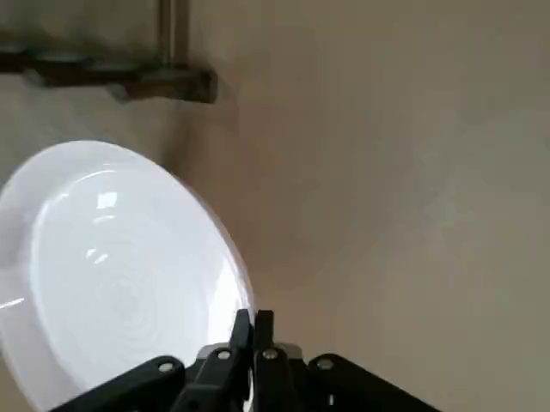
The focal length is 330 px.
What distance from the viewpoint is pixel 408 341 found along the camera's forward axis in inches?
12.99

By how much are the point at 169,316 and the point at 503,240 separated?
274mm

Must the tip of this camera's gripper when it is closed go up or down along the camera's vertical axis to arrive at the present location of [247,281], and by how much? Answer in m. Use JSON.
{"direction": "up", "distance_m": 0.021}

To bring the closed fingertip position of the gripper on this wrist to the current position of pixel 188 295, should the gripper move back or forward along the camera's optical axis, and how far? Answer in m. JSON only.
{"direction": "forward", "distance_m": 0.020}

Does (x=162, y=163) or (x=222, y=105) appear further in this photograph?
(x=162, y=163)

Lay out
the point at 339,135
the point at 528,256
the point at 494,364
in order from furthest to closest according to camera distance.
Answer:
the point at 494,364
the point at 528,256
the point at 339,135

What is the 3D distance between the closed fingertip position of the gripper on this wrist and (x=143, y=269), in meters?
0.071

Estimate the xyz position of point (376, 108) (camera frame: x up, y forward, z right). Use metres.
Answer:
(0.074, 0.247, 0.075)

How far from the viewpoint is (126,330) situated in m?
0.192

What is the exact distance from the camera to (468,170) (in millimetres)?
261

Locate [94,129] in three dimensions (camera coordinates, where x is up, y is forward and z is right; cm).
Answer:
(6.3, 26.5, -14.5)

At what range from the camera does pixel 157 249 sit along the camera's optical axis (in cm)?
17.5

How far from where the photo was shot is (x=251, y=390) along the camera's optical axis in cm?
11.9

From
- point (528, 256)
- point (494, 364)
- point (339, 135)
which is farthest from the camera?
point (494, 364)

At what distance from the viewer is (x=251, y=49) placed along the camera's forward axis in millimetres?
236

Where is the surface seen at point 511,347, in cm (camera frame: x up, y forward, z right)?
(-13.8, 32.6, 23.2)

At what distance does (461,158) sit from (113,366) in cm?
28.1

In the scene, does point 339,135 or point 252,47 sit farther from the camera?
point 339,135

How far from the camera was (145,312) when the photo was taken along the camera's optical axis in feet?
0.612

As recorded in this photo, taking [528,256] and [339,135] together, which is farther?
[528,256]

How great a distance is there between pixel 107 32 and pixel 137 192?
14.7 centimetres

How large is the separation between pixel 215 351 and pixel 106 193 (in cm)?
10.6

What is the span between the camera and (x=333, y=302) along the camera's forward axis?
317mm

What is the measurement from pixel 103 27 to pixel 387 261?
0.954 ft

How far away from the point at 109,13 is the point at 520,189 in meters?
0.337

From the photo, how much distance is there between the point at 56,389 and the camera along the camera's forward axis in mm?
189

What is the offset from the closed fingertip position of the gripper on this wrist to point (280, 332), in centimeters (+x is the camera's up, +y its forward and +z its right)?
(-7.2, 18.0, 1.3)
